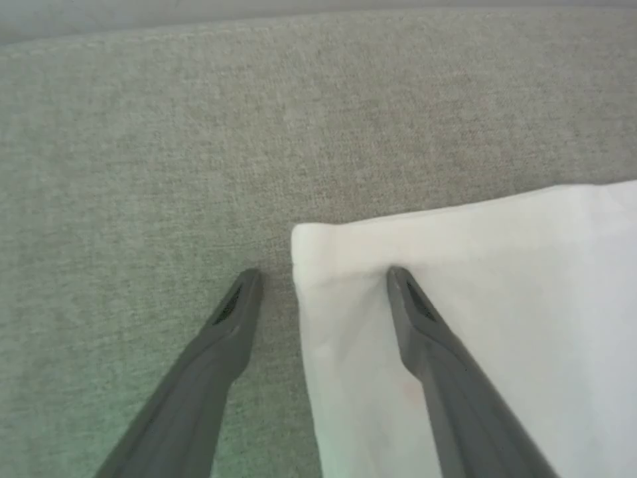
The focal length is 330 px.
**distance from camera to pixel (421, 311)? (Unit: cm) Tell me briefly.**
Pixel (421, 311) sits about 8.7 centimetres away.

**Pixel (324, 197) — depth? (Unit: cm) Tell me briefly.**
Approximately 11.2 centimetres.

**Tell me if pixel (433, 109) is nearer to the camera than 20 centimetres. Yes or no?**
Yes

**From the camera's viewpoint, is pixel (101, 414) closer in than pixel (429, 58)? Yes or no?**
Yes

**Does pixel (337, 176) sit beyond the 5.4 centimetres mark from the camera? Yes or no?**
Yes

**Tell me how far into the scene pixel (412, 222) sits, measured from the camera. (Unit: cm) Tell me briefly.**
The camera is 10.9 centimetres from pixel (412, 222).

